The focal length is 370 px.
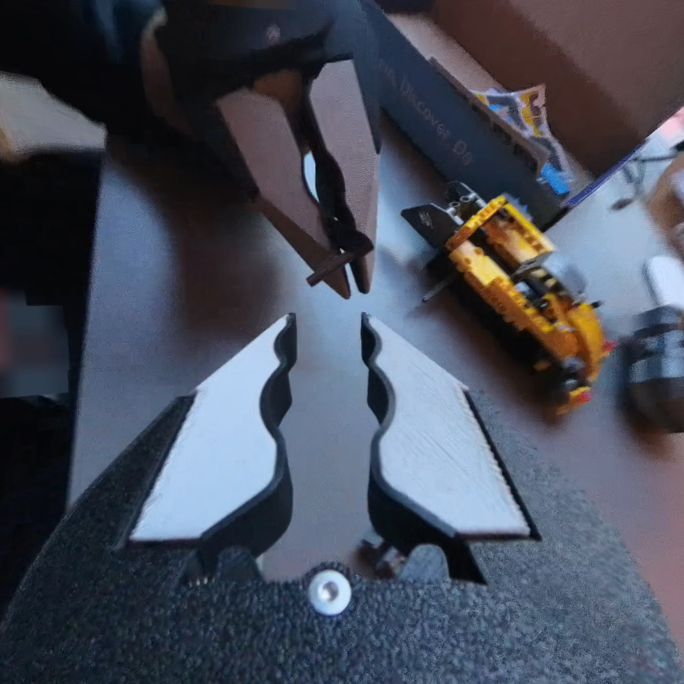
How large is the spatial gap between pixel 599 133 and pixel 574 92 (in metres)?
0.054

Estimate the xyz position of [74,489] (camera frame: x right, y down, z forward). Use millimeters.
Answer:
(-115, 63, 151)

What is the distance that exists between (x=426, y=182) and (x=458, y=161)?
30mm

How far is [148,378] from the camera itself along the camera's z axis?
18.2cm

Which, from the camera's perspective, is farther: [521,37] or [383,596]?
[521,37]

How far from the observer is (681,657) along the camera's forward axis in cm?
22.4

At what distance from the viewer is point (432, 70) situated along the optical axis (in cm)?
30.5

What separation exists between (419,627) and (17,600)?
58mm

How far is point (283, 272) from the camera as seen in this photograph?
0.790 ft

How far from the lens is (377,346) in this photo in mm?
116

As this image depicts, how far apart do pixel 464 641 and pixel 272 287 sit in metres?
0.209

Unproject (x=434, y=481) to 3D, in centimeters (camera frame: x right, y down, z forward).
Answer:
(1.8, 2.8, 7.2)

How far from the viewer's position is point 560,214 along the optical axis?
296 mm

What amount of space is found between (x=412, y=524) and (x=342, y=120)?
0.557ft

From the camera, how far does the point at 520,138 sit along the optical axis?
0.919ft

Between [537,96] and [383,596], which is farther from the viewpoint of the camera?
[537,96]

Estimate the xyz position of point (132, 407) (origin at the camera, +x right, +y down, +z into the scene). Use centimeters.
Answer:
(-10.2, 3.2, 17.3)

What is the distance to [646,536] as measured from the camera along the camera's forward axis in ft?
0.835

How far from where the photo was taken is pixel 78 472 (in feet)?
0.506

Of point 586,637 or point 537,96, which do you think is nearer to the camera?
point 586,637

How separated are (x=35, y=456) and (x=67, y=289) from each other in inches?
5.31
